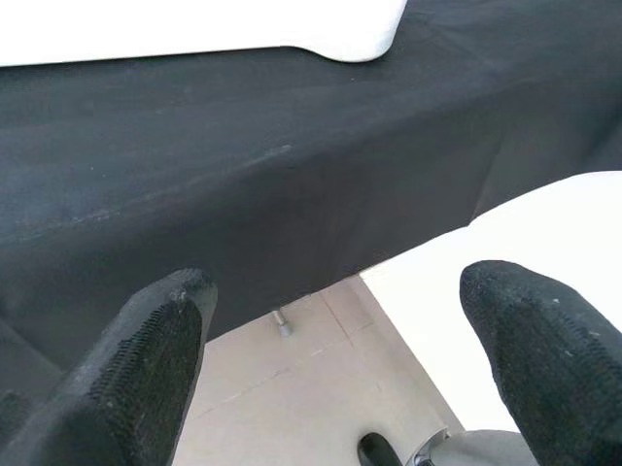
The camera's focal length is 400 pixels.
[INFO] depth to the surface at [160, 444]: 2.7in.
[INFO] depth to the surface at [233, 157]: 7.4in.
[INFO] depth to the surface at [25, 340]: 7.0in.
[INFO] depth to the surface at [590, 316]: 2.7in.
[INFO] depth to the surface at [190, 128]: 7.6in.
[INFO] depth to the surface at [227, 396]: 31.9in.
